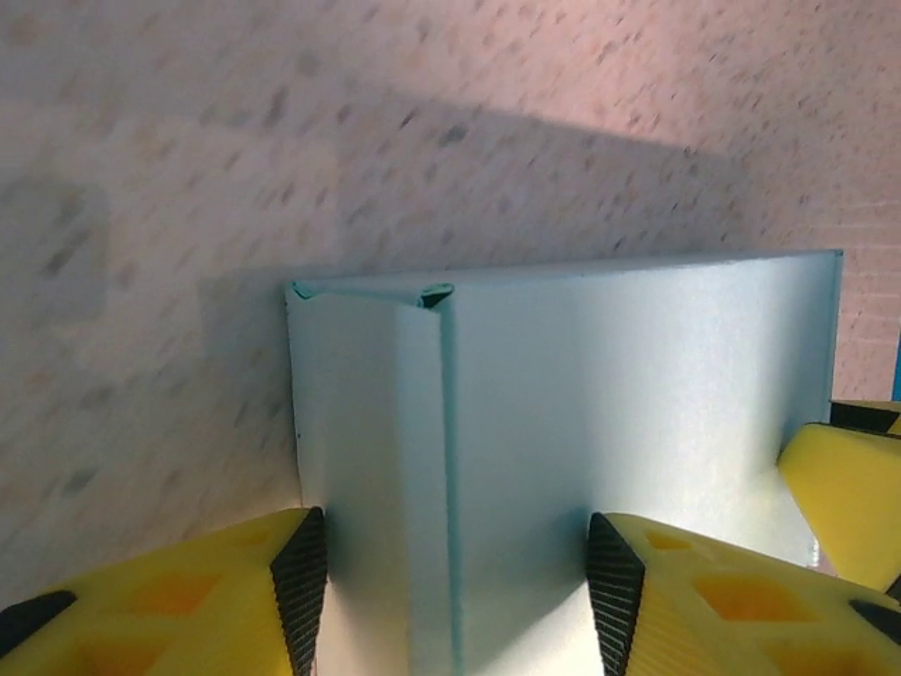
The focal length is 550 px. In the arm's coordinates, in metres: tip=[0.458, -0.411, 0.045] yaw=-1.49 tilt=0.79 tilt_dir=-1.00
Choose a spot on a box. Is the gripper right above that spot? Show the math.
Box: pixel (632, 380)
Going straight down, the gripper lands at: (457, 538)
Offset right in the picture: about 0.032 m
Offset up in the picture: about 0.024 m
Picture right, in the arm's axes = (cos(yaw), sin(yaw)) = (cos(-1.49), sin(-1.49)) = (0.081, -0.997)
Picture up, in the arm's axes = (-sin(yaw), cos(yaw)) = (0.997, 0.081)
Move = offset right * picture right + offset up * picture up = 0.032 * (0.081, -0.997) + 0.024 * (0.997, 0.081) = (0.027, -0.030) m
Target = tip + move = (0.458, -0.411) + (0.027, -0.030) = (0.485, -0.441) m
Distance to move = sqrt(0.027^2 + (-0.030)^2) = 0.040 m
Lined up (within 0.02 m)? 0.040 >= 0.02, so no
